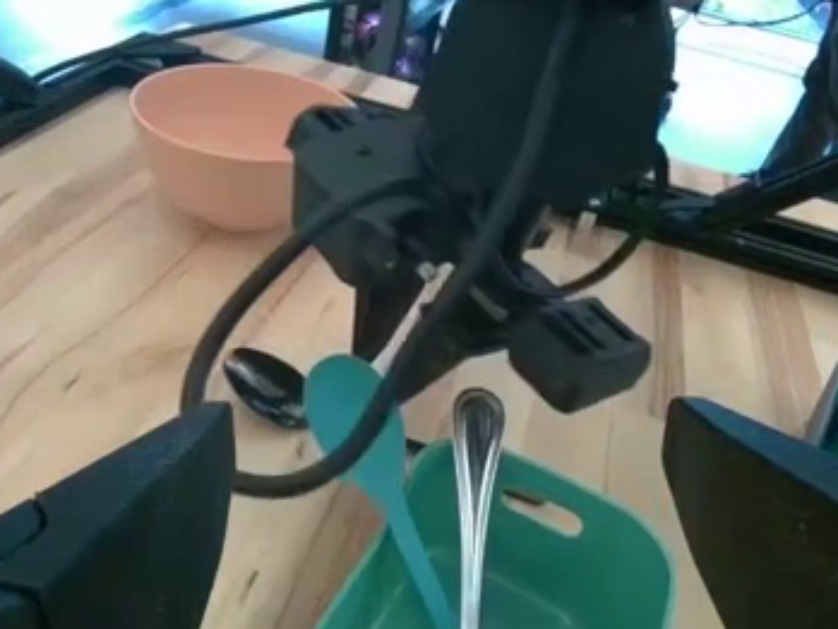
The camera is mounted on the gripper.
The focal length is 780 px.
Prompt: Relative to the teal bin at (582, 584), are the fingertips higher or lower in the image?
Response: higher

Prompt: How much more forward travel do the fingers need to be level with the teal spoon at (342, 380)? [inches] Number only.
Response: 7.1

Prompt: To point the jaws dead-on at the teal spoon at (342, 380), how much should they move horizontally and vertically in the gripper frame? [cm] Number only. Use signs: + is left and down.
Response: [+3.0, +7.9]

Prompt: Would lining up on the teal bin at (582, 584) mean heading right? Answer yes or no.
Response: yes

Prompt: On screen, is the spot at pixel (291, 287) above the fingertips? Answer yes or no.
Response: yes

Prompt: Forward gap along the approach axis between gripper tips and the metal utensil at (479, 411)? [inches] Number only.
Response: 7.2

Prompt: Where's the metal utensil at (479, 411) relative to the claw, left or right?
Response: right

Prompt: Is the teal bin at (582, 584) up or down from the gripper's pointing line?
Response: down

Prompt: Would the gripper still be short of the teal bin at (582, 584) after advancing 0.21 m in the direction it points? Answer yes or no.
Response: no

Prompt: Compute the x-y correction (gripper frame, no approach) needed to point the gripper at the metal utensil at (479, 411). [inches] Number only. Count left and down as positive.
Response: [-1.0, +3.7]

